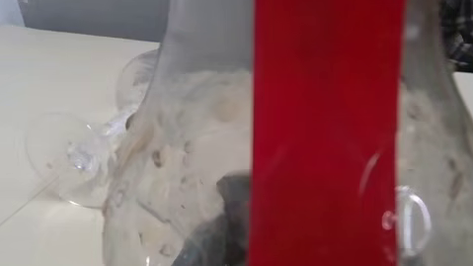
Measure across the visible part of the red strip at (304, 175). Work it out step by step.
Actual size ≈ 2.2 cm
Edges: (253, 174), (395, 179)
Apparent size = sqrt((395 - 253)^2 + (179 - 174)^2) = 142 px
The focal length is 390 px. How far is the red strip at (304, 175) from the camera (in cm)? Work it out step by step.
Depth = focal length * actual size / apparent size = 390 * 2.2 / 142 = 6.0 cm
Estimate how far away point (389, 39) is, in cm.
6.0
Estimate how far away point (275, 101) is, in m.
0.060
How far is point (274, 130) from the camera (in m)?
0.060
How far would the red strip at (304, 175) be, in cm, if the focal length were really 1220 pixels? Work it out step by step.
Depth = focal length * actual size / apparent size = 1220 * 2.2 / 142 = 18.9 cm
